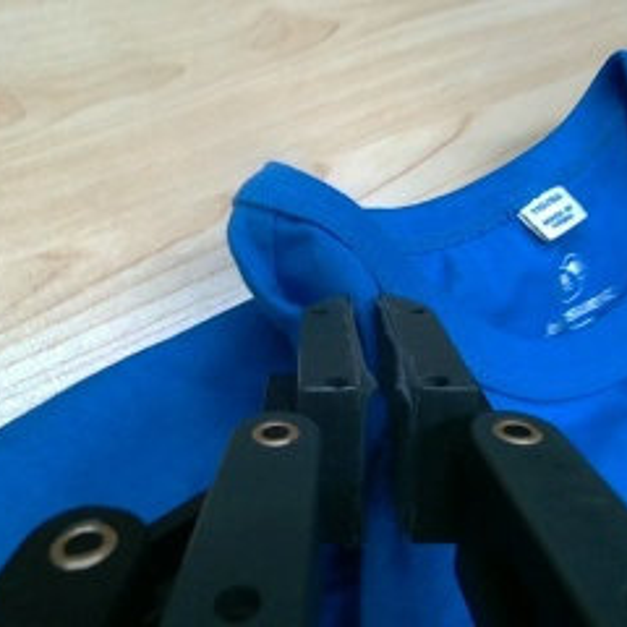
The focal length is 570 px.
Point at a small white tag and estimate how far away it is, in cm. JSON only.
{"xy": [552, 212], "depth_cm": 15.9}
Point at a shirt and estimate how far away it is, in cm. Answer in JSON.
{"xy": [562, 301], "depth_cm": 15.6}
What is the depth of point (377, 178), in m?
0.18
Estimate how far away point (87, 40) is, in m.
0.19
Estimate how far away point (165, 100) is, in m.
0.18
